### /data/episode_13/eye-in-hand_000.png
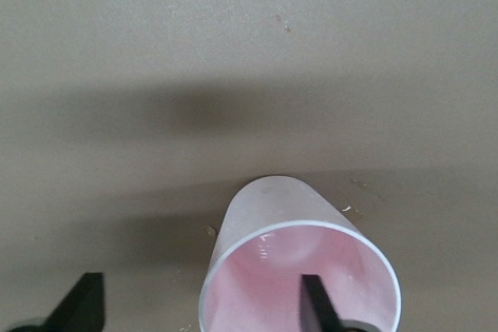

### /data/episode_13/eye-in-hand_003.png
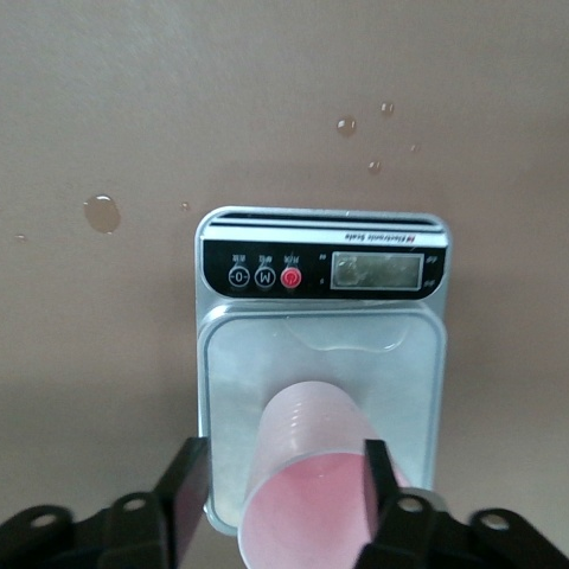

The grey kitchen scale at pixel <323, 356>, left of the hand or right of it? right
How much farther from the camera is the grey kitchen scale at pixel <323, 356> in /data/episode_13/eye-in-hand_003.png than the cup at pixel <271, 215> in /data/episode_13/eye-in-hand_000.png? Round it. 4 inches
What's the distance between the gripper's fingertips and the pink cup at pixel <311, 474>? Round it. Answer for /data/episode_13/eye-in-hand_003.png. 2 inches
